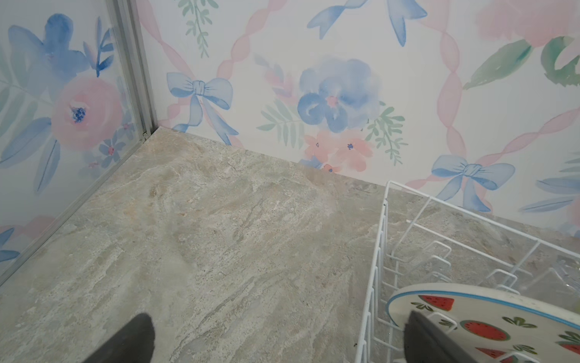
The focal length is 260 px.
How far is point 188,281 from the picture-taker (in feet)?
1.14

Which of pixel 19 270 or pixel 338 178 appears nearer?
pixel 19 270

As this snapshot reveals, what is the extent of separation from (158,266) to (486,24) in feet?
1.88

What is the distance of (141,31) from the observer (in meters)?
0.47

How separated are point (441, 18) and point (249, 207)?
40.6 cm

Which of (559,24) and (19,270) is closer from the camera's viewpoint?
(19,270)

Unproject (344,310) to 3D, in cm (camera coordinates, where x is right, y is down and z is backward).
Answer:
(7.5, 16.6, -36.3)

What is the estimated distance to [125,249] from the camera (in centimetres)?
36.1

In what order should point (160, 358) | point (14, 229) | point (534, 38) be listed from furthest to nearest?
1. point (534, 38)
2. point (14, 229)
3. point (160, 358)

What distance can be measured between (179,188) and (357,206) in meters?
0.34

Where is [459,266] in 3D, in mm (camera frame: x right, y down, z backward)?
(289, 136, -455)

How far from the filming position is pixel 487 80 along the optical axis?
16.91 inches

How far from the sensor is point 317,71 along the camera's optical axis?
464mm

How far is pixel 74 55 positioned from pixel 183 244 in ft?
1.06

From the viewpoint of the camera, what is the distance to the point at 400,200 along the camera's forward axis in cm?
54.4

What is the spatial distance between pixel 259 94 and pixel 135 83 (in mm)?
253

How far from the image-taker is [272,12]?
0.42 m

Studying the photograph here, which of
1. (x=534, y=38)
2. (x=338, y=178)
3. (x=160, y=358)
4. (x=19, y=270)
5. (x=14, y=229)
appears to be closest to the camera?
(x=160, y=358)

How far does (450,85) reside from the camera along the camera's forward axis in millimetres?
443

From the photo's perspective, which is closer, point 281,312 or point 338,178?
point 281,312

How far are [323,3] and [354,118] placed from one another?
0.630ft

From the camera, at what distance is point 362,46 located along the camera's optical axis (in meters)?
0.43

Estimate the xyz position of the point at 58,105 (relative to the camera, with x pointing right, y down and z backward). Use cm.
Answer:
(-35.6, -11.0, -37.9)
